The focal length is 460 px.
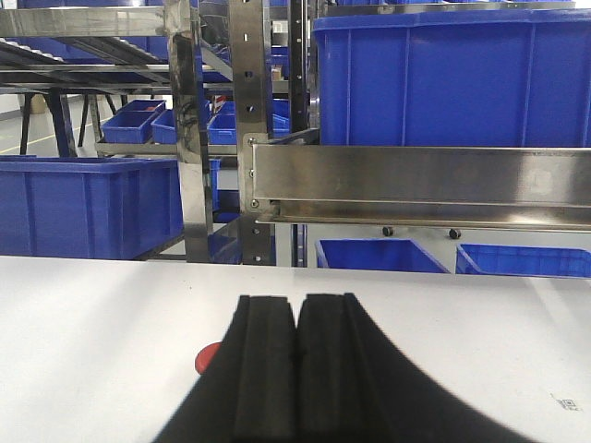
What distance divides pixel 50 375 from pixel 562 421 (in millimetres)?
450

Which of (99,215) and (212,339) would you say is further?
(99,215)

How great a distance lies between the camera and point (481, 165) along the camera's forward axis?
0.538m

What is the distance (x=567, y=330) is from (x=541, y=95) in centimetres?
26.2

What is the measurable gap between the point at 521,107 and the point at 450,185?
0.392 feet

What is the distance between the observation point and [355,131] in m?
0.563

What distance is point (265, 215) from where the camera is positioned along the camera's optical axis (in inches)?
23.58

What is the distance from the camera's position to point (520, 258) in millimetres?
1427

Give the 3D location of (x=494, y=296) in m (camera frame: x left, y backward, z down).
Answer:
(-0.236, -0.539, 0.106)

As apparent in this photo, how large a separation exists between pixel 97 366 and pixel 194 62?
411mm

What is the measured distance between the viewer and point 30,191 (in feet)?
2.415

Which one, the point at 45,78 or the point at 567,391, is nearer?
the point at 567,391

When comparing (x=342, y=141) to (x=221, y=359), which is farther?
(x=342, y=141)

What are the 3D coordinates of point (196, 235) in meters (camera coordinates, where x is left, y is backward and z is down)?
(0.155, -0.728, 0.046)

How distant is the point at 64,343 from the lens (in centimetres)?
48.2

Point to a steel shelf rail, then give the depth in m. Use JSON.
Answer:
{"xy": [416, 185], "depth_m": 0.552}

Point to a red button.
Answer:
[210,356]

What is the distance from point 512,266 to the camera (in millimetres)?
1377

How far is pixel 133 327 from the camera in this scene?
50.7 centimetres
